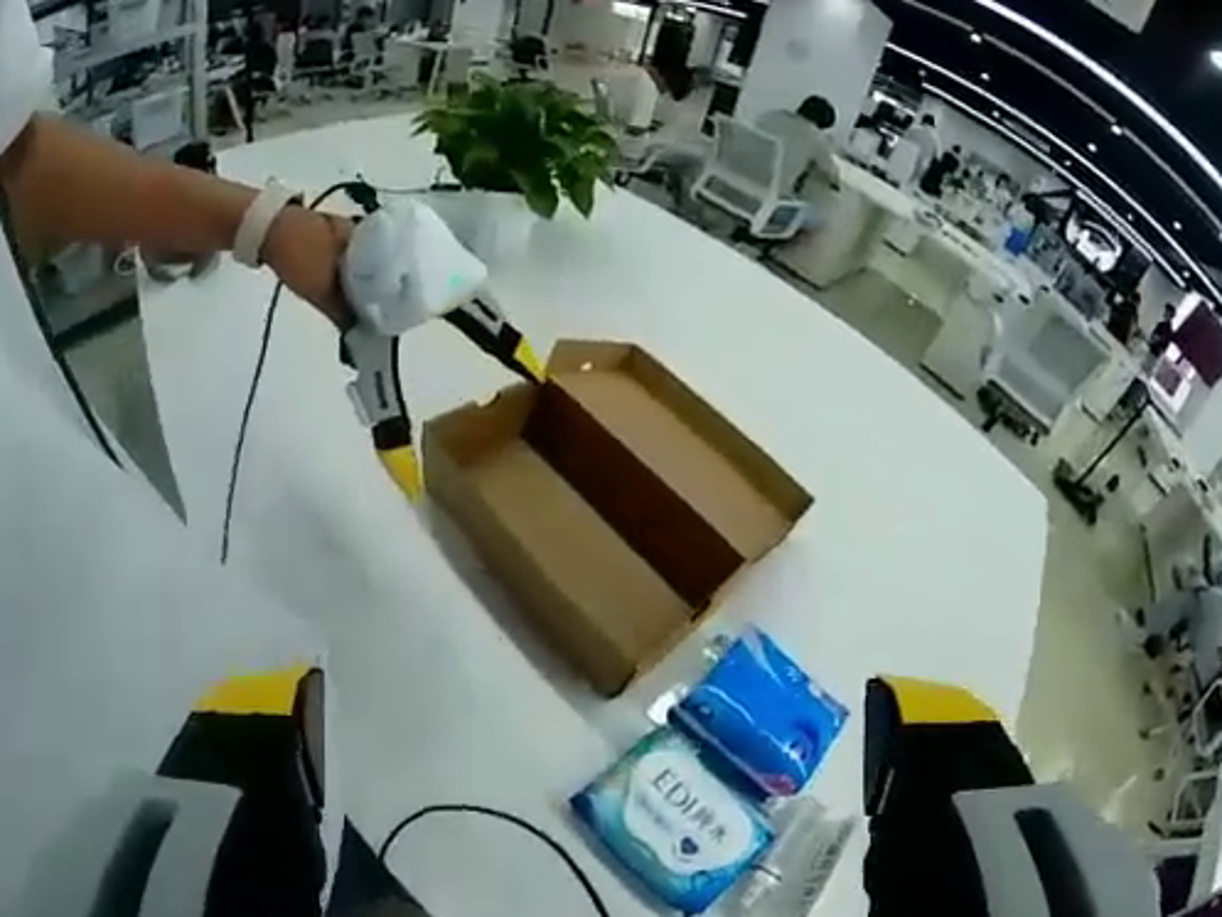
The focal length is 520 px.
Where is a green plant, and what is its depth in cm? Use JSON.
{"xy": [510, 138], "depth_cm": 73.0}
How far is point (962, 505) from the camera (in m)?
0.689
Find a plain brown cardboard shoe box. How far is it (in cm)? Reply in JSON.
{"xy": [608, 495], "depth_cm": 53.7}
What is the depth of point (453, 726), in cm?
37.5
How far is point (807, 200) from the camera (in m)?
2.680
